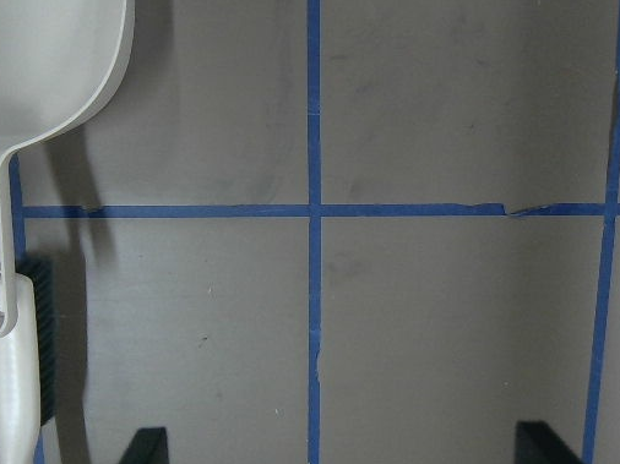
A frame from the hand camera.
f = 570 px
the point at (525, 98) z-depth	44.3 centimetres
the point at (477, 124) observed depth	44.6 centimetres
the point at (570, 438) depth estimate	48.7 centimetres
